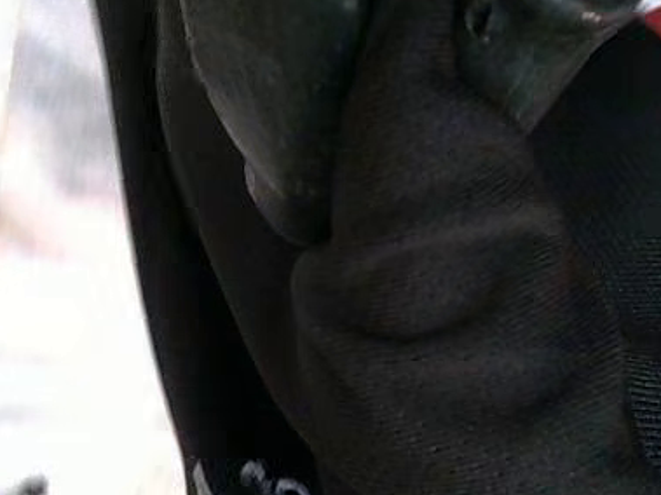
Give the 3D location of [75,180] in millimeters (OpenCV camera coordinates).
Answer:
(-289, -75, 794)

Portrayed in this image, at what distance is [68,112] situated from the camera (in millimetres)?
763

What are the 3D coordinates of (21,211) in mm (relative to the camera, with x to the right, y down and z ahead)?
(-356, -41, 799)

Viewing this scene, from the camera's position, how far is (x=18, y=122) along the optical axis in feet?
2.494

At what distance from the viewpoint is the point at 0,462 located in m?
0.929

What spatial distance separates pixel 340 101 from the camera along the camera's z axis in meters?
0.061

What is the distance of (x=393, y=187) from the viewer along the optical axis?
56 mm

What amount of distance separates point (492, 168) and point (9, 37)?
0.781 meters

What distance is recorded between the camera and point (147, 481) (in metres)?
0.973

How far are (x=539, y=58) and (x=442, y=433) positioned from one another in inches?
1.23

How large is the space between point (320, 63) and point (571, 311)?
2.9cm

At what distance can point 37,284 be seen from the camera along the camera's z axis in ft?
2.744

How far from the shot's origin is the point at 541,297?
0.057 metres

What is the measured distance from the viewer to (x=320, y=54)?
57 millimetres

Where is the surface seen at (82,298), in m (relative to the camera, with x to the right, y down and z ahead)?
(-0.305, 0.064, 0.851)

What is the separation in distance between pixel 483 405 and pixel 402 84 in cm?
2.7
